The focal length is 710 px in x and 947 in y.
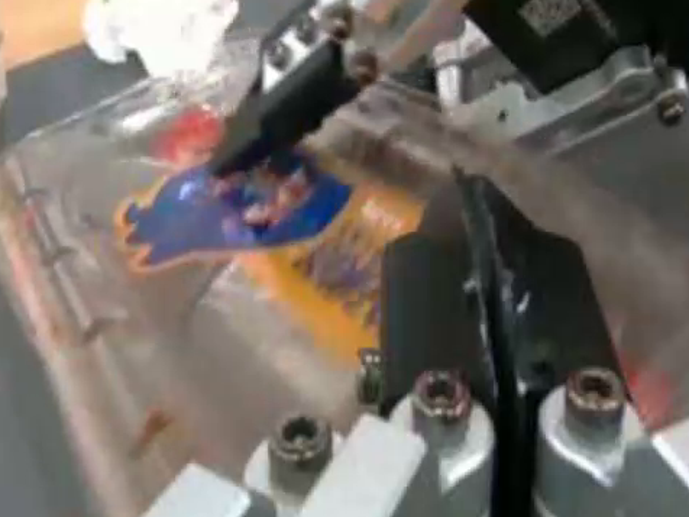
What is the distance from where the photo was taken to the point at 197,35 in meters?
0.318

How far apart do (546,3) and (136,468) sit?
4.96 inches

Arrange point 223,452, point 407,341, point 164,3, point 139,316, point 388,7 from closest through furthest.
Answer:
point 407,341, point 388,7, point 223,452, point 139,316, point 164,3

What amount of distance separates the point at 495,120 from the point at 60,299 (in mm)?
144

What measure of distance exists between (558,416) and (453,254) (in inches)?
1.34

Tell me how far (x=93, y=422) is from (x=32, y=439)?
0.015m

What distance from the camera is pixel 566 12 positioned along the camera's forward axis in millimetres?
147

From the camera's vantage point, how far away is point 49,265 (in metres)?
0.243

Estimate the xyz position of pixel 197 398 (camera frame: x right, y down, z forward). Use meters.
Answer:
(-0.037, 0.027, 0.186)

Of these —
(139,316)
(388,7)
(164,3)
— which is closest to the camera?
(388,7)

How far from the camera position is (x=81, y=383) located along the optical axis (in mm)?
203

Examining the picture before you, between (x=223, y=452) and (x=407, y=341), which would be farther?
(x=223, y=452)

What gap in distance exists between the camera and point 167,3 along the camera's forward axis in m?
0.322

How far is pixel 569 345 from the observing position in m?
0.101

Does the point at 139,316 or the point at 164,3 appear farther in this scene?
the point at 164,3

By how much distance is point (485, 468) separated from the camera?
3.51 inches

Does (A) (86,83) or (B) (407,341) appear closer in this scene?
(B) (407,341)

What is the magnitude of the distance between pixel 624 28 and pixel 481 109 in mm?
40

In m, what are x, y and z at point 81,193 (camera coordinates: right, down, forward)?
(-0.096, -0.018, 0.267)

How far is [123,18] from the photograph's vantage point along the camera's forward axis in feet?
1.077

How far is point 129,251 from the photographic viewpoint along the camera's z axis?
0.769ft

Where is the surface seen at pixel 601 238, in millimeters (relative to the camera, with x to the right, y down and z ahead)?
(76, -4, 200)
